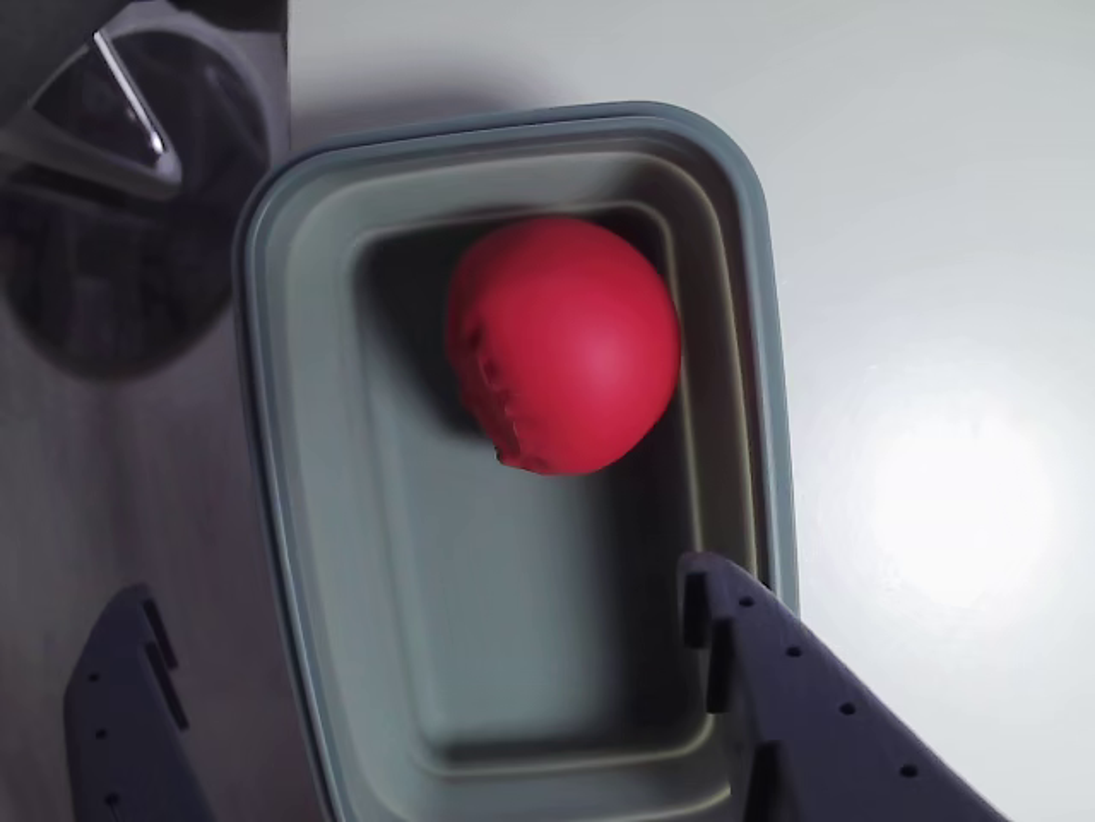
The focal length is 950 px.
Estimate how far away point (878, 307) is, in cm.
29.4
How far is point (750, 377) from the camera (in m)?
0.208
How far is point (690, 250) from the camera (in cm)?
23.2
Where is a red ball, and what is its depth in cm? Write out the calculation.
Position in the image: (563, 343)
Endpoints: (562, 218), (562, 475)
Span in pixels = 475 − 218 = 257 px
Real span ≈ 6.3 cm
Depth = focal length × real span ÷ span in pixels = 950 × 6.3 ÷ 257 = 23.3 cm
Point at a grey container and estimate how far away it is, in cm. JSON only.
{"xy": [515, 780], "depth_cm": 24.8}
